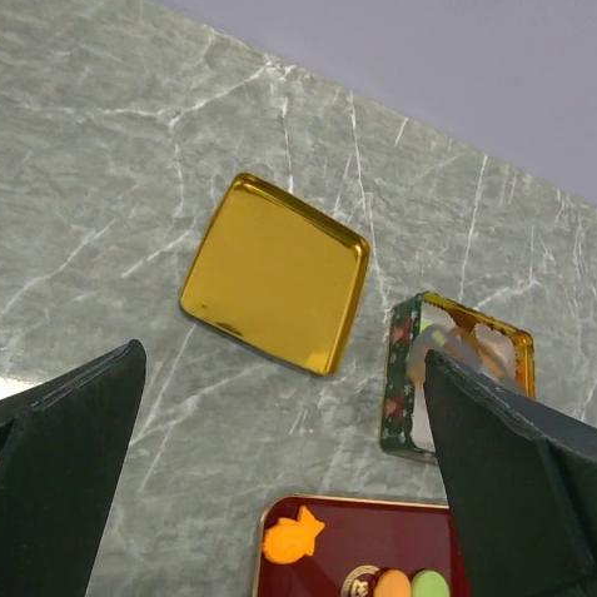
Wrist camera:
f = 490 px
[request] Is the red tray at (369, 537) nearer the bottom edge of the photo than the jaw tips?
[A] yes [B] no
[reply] A
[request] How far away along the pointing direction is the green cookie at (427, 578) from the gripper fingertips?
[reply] 11 millimetres.
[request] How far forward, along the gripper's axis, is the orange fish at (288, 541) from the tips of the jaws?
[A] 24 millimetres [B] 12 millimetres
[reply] A
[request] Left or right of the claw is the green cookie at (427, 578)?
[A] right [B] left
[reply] A
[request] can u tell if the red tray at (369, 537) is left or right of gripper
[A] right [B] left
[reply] A
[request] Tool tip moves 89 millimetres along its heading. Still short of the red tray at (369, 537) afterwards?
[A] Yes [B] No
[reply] B
